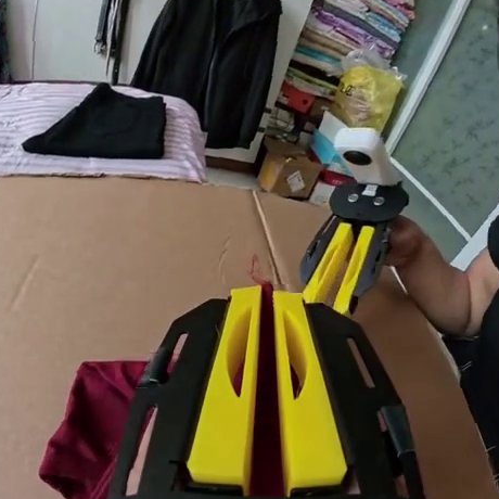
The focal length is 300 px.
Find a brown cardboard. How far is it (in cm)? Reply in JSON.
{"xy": [288, 170], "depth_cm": 237.1}
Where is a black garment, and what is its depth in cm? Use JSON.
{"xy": [212, 47], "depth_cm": 163.5}
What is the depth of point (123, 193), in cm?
59.1
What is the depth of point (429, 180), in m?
1.967
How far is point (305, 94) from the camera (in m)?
2.329
